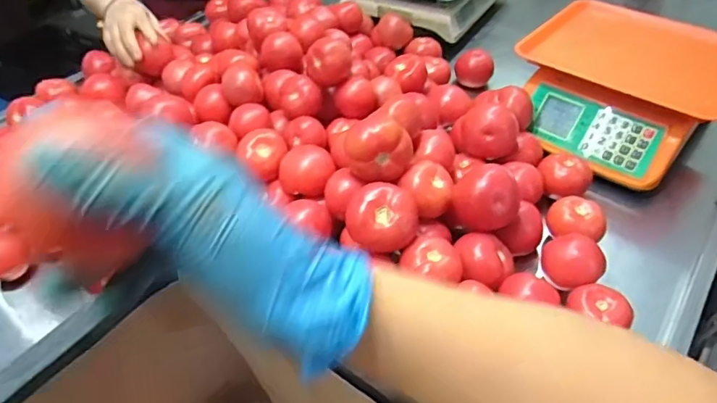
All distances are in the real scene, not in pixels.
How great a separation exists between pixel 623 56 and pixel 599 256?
1.313 feet

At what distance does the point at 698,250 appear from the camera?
0.637m

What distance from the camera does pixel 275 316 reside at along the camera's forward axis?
20.6 centimetres

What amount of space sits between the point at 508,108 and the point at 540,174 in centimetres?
11.2

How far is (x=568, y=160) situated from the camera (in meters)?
0.712

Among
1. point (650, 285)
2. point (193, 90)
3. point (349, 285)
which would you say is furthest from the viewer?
point (193, 90)

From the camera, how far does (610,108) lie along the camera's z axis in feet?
2.430

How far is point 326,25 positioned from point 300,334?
772 mm

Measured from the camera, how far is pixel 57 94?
903mm

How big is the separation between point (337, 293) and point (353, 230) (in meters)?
0.372

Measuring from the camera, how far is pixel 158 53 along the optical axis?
2.751ft

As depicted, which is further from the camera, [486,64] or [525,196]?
[486,64]

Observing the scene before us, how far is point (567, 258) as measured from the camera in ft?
1.955

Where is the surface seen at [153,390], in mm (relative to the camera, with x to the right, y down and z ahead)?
(-161, 149, 404)

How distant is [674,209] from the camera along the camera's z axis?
71.4cm

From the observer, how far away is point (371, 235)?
574mm

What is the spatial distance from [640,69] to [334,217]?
54.1 centimetres

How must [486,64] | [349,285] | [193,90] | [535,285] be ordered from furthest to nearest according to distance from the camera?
[486,64], [193,90], [535,285], [349,285]

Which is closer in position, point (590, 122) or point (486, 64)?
point (590, 122)

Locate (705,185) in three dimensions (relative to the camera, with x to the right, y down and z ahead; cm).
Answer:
(51.7, -2.4, 76.2)

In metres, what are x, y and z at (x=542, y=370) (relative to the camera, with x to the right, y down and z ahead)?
(0.083, 0.076, 0.232)

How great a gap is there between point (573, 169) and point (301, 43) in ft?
1.517
